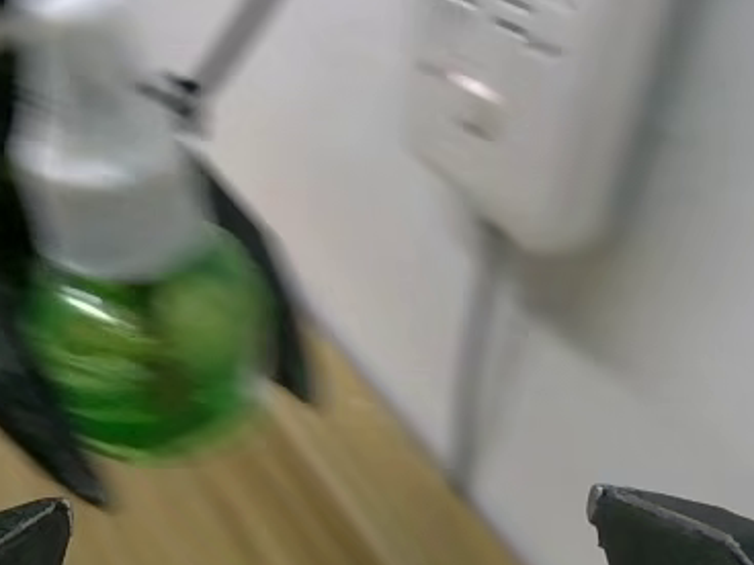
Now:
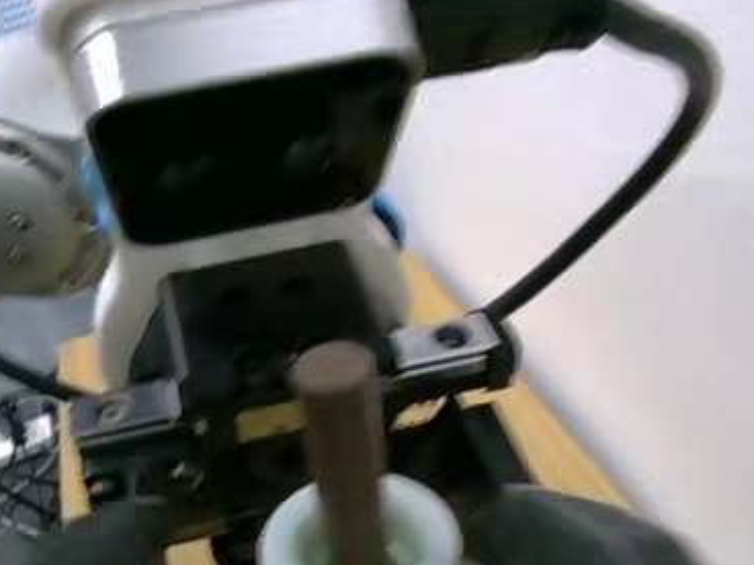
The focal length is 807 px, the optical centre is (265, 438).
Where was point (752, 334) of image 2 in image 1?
[389, 180]
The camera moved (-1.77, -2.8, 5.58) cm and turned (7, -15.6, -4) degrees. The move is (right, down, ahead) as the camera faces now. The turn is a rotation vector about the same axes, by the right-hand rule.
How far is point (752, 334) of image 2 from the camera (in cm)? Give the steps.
Match in image 1: (389, 180)
Lens distortion: too large to triangulate
Depth ≈ 29.1 cm
